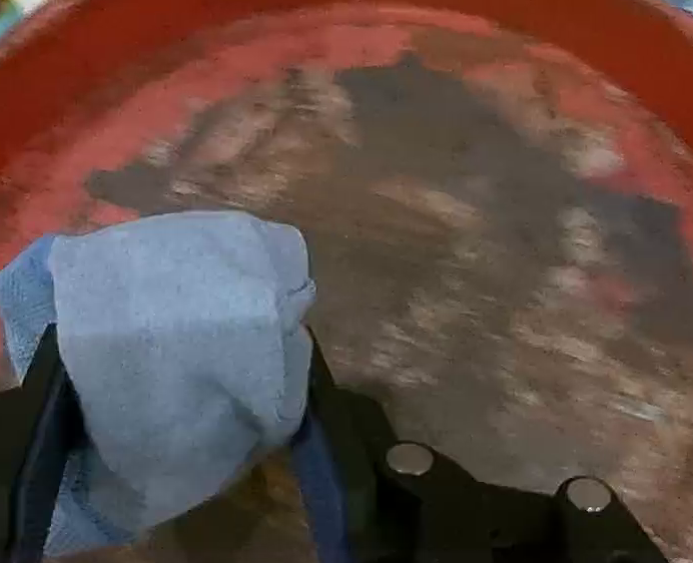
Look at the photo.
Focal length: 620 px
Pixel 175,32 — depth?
Pixel 175,32 sits about 18.5 cm away.
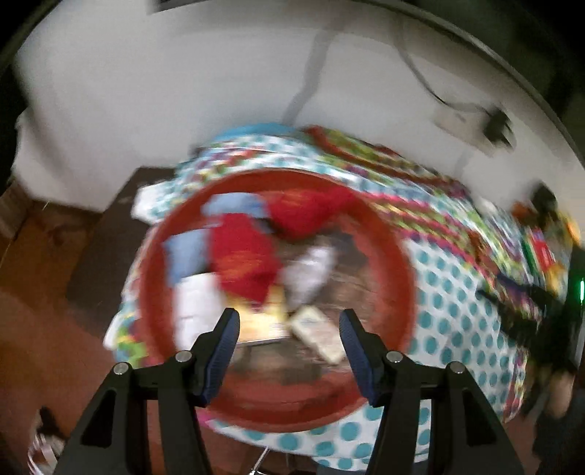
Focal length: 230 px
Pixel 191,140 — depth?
Pixel 191,140 sits about 49.2 cm away.
